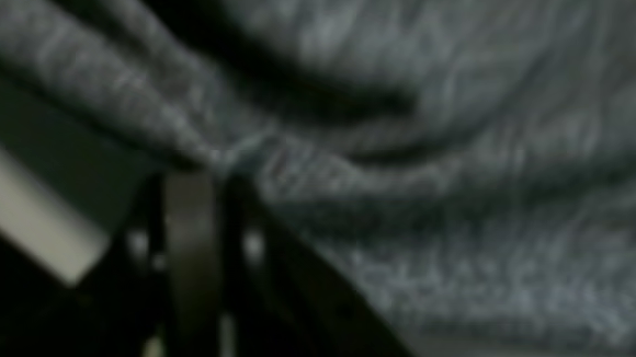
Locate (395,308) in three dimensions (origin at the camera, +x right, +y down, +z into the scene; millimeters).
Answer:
(16, 28, 128)

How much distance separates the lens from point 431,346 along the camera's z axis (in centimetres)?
13.3

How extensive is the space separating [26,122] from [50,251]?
0.03 m

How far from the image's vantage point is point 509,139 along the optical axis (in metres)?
0.13

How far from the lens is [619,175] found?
14.1 cm

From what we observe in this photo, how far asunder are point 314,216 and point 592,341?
68 millimetres

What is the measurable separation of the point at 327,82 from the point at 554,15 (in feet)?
0.17

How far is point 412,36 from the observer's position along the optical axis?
13.3cm

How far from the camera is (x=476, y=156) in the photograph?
132mm

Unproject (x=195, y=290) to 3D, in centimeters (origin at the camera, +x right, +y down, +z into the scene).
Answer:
(-2.0, 1.9, 9.7)

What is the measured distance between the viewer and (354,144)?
0.433 feet

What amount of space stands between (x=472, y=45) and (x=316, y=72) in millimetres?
33

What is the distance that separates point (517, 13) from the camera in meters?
0.14

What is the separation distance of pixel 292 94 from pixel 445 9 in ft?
0.12

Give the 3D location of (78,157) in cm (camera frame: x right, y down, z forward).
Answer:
(-5.2, -0.5, 12.7)

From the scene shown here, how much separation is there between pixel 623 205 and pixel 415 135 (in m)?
0.05

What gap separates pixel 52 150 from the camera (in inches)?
4.97

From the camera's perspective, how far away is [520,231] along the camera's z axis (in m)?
0.14
